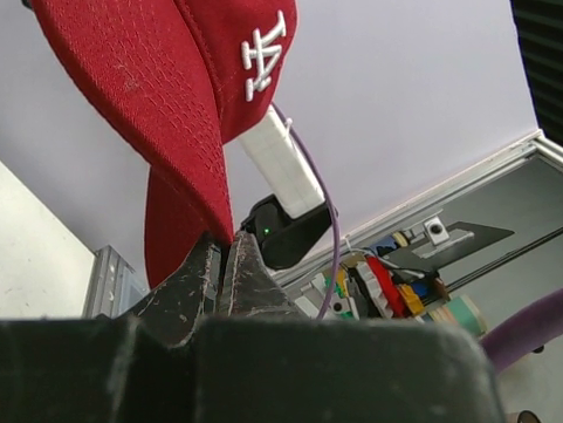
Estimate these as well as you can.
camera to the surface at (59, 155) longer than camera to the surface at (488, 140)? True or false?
False.
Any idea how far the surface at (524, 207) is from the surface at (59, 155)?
358.8 cm.
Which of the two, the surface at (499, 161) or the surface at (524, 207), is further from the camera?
The surface at (524, 207).
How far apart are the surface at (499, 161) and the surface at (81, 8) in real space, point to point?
106.9 cm.
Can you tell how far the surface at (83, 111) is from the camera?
80.6 cm.
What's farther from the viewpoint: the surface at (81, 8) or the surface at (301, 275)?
The surface at (301, 275).
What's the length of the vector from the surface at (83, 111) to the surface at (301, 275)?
59.2 cm.
